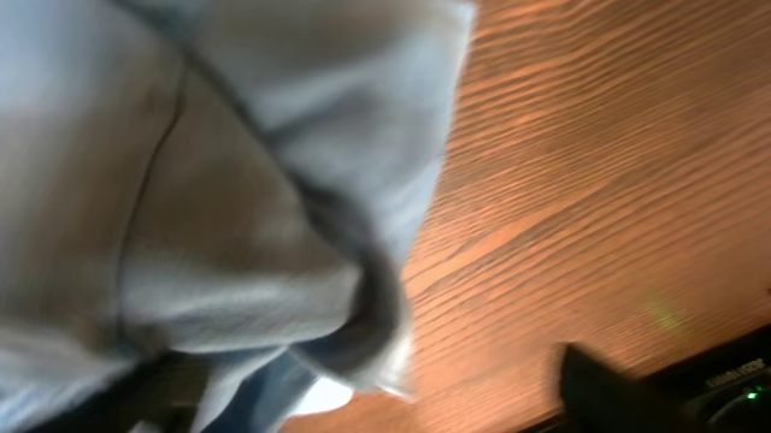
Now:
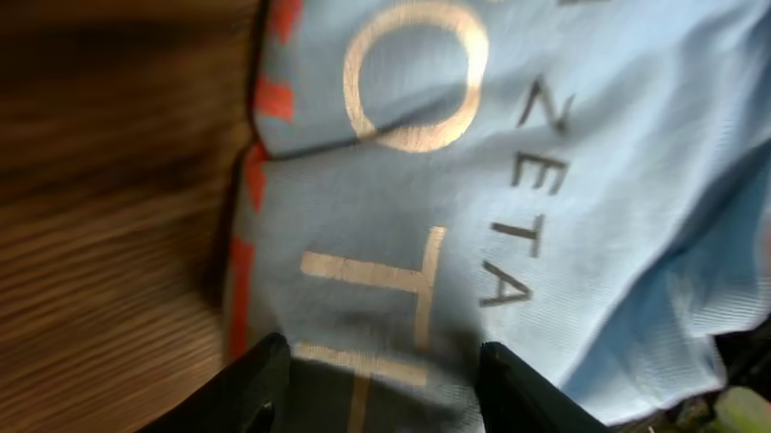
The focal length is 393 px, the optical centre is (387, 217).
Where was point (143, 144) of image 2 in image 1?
out of view
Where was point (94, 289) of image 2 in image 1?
out of view
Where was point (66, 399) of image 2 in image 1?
out of view
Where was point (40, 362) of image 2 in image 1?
out of view
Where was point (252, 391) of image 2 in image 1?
on the gripper
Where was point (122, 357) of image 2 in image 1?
out of view
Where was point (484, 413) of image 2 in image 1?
on the gripper
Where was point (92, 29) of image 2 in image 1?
out of view
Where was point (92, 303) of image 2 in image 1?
out of view
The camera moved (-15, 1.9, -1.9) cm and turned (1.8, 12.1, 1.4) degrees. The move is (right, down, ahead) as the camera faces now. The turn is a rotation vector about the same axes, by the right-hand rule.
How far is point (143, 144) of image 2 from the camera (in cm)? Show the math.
Same point in image 1: out of view, so can't triangulate
Depth by eye ≈ 10.0 cm
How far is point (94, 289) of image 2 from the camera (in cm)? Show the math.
Same point in image 1: out of view, so can't triangulate
Depth by eye ≈ 11.2 cm
